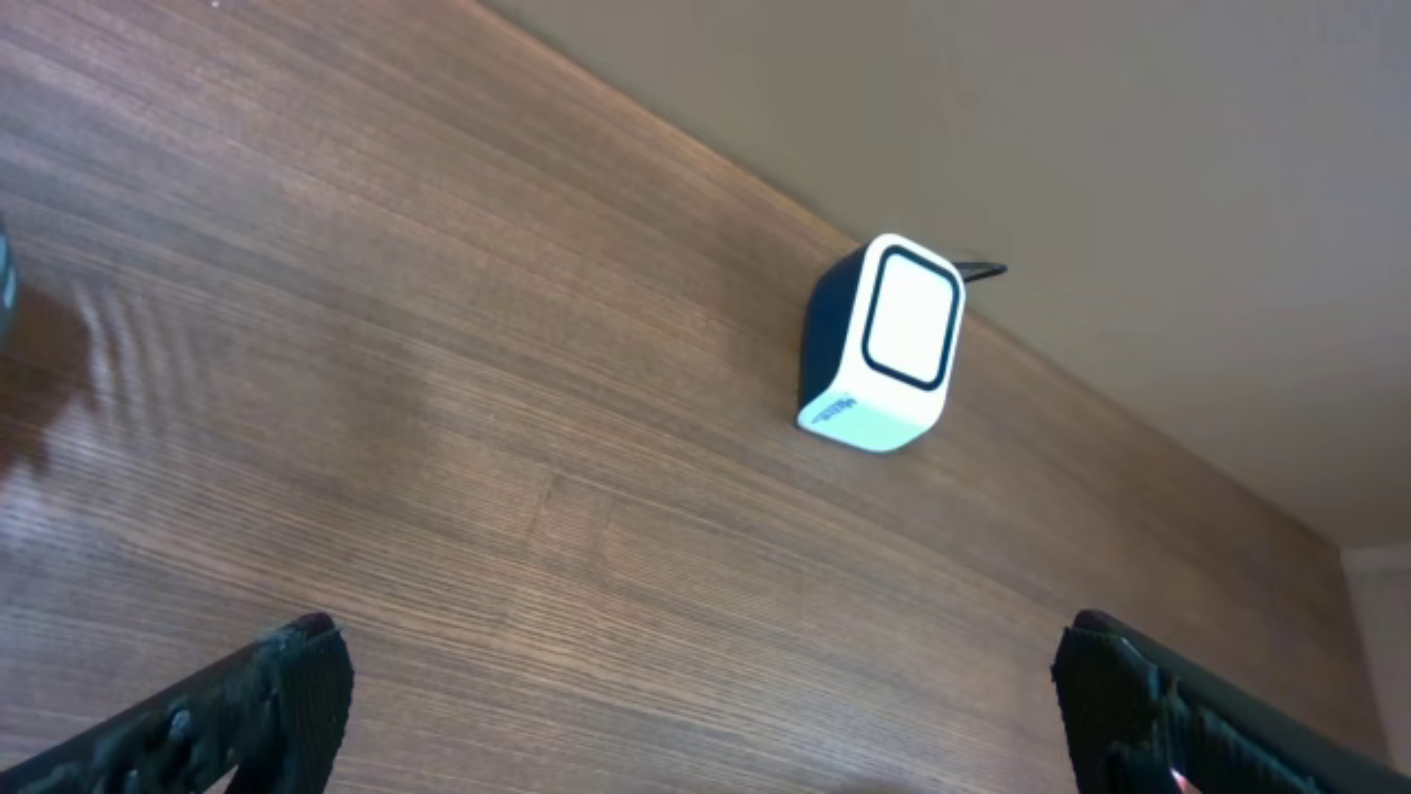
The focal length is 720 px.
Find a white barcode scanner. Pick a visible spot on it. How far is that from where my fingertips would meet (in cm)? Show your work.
Where the fingertips would meet: at (699, 652), depth ≈ 9.5 cm
White barcode scanner: at (889, 296), depth ≈ 45.6 cm
Forward = object depth - fingertip depth = 45.6 - 9.5 = 36.1 cm
Right of the fingertips ≈ 11.8 cm
Down from the fingertips ≈ -9.9 cm
Distance = sqrt(forward^2 + right^2 + down^2) = sqrt(36.1^2 + 11.8^2 + (-9.9)^2) = 39.2 cm
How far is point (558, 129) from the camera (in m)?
0.47
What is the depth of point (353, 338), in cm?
35.7
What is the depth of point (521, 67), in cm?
47.1
